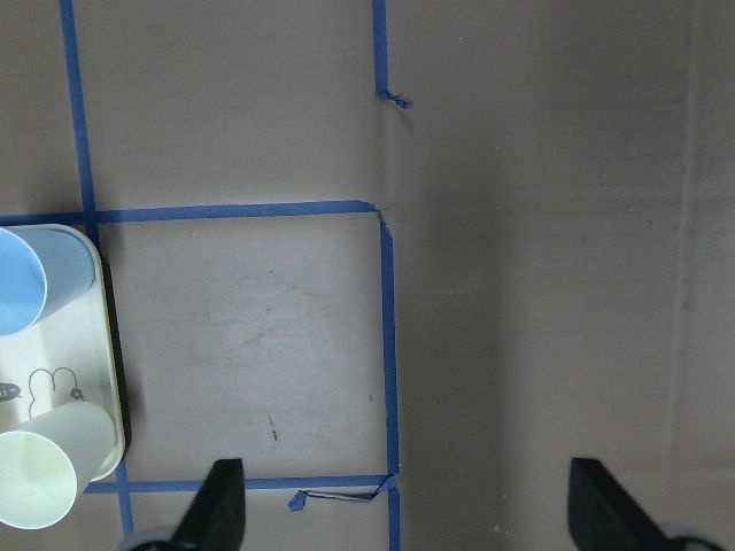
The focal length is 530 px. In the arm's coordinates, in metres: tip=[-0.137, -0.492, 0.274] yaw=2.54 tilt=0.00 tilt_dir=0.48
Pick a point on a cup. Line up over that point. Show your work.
Cup: at (54, 482)
Going straight down, the gripper lands at: (388, 307)
Error right in the picture ≈ -0.272 m
Error up in the picture ≈ -0.134 m
Picture right, in the arm's axes = (cos(yaw), sin(yaw)) = (cos(2.54), sin(2.54)) = (-0.824, 0.566)
Picture up, in the arm's axes = (-sin(yaw), cos(yaw)) = (-0.566, -0.824)
Move = error right × picture right + error up × picture up = -0.272 × (-0.824, 0.566) + (-0.134) × (-0.566, -0.824) = (0.300, -0.044) m
Target = tip + move = (-0.137, -0.492) + (0.300, -0.044) = (0.163, -0.536) m
Distance to move = √(0.300² + (-0.044)²) = 0.303 m
Lined up before the move (within 0.02 m)? 0.303 ≥ 0.02, so no
